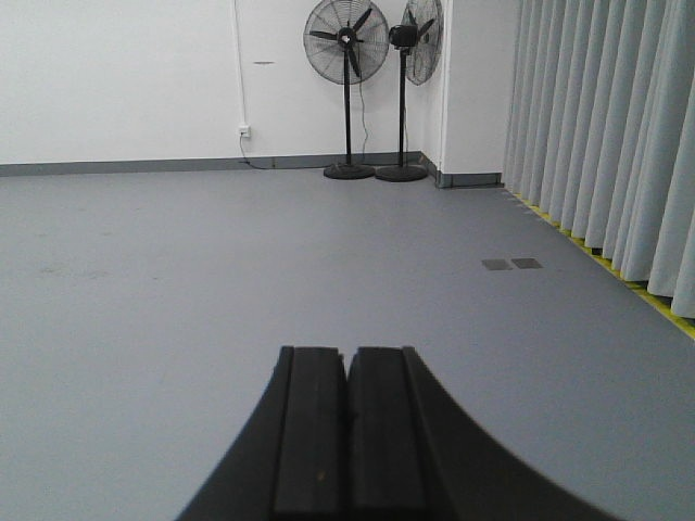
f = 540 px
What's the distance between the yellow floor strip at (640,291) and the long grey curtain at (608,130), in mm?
roughly 661 mm
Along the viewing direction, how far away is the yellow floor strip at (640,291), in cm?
That's 214 cm.
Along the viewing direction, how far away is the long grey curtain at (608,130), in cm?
It's 222 cm away.
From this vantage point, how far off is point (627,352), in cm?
About 175 cm from the camera.
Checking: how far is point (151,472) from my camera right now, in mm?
I'd say 1317 mm.
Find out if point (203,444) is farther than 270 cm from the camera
no
